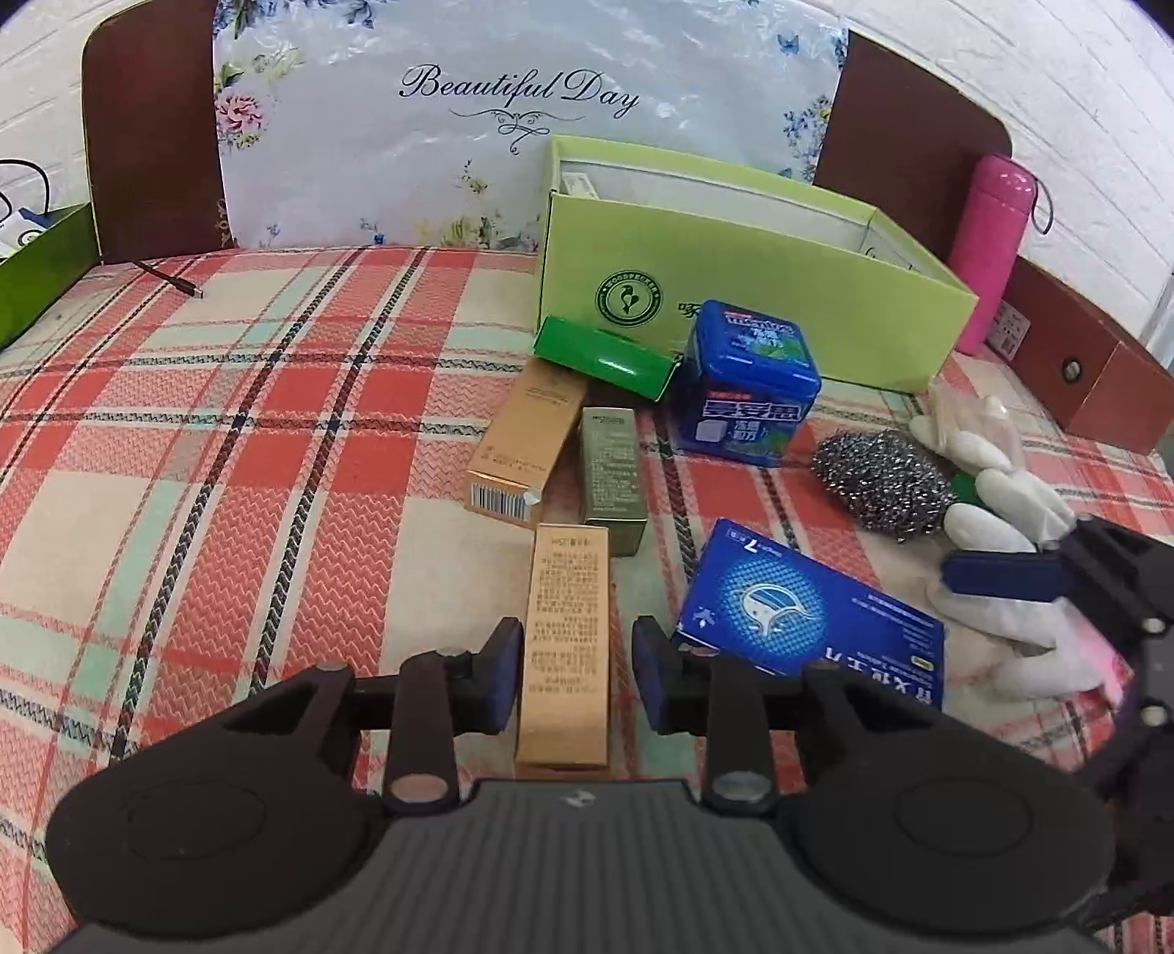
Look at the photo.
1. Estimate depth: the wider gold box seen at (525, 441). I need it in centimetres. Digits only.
21.0
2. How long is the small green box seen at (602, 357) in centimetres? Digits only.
6.2
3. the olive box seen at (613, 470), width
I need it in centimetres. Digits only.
2.2
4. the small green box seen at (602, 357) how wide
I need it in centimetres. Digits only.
2.1
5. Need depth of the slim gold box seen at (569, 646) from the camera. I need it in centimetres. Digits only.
13.7
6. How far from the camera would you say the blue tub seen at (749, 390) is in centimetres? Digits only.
22.3
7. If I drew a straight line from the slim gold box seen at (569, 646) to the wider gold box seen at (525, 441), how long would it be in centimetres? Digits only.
9.6
